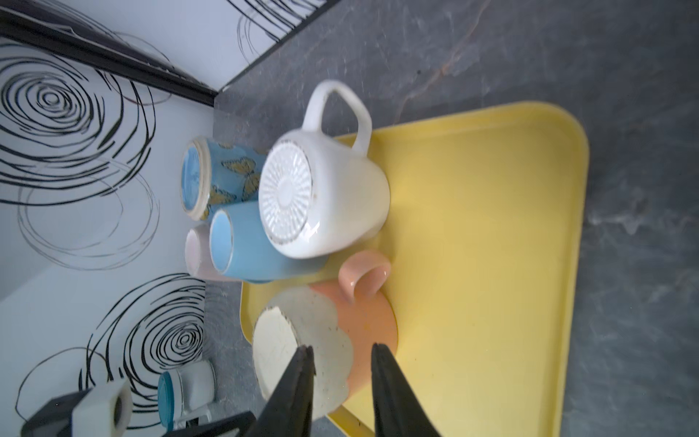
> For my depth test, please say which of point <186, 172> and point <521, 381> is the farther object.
point <186, 172>
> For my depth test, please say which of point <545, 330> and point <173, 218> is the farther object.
point <173, 218>
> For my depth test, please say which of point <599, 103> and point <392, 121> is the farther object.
point <392, 121>
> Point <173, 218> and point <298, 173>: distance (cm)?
52.3 centimetres
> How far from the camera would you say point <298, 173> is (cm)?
17.3 centimetres
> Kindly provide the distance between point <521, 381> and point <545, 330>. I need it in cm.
3.5 centimetres
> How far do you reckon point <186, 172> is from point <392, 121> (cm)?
22.3 centimetres
